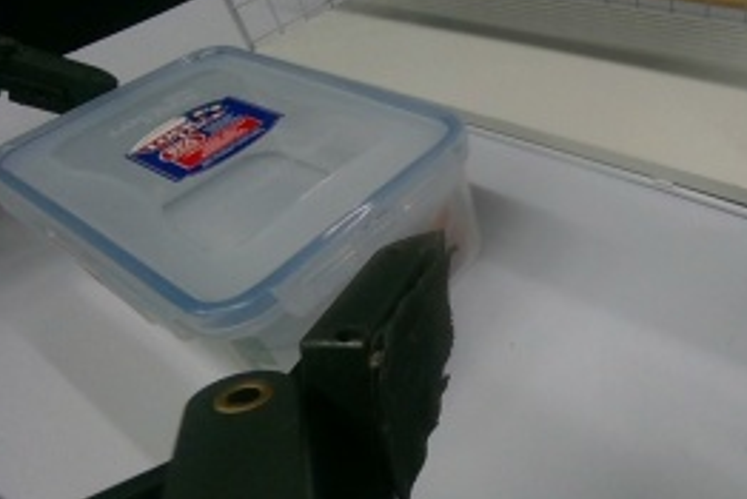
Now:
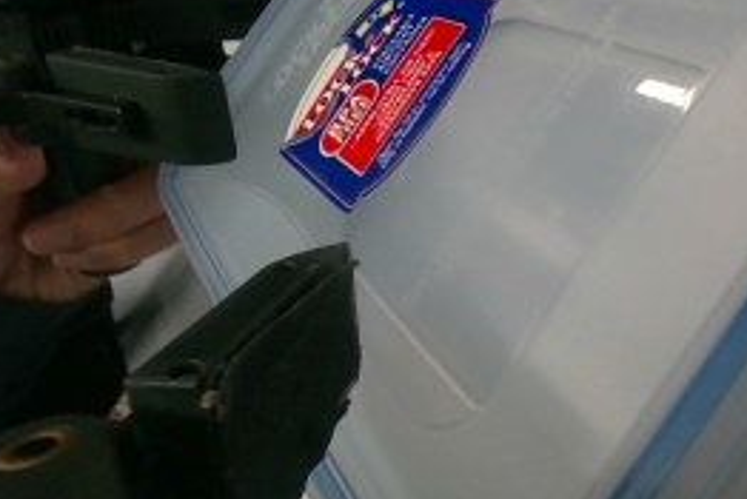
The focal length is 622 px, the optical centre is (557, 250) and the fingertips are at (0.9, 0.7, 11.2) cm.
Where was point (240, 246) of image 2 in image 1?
[73, 196]
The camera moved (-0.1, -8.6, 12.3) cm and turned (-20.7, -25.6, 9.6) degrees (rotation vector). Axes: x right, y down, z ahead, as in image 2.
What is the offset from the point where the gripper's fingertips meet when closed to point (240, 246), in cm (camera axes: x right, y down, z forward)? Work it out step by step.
Same point in image 1: (73, 196)
Lens distortion: small
Without the rotation = (73, 196) rotated by (20.7, 25.6, -9.6) degrees = (385, 39)
Disparity in y = 39 − 246 = -207 px
Pixels from centre = 39 − 250 = -211 px
Depth = (focal length × move down − pixels from centre × move ahead) ÷ disparity = (622 × (-8.6) − (-211) × 12.3) ÷ (-207) = (-5349.2 − (-2595.3)) ÷ (-207) = -2753.9 ÷ (-207) = 13.3 cm
Right of the camera = (x − centre x) × depth ÷ focal length = (240 − 557) × 13.3 ÷ 622 = -6.8 cm
Down from the camera = (y − centre y) × depth ÷ focal length = (246 − 250) × 13.3 ÷ 622 = -0.1 cm
Offset = (right, down, depth) − fingertips = (-6.8, -0.1, 13.3) − (0.9, 0.7, 11.2) = (-7.7, -0.8, 2.1) cm
Would closing now pinch that exact spot? no
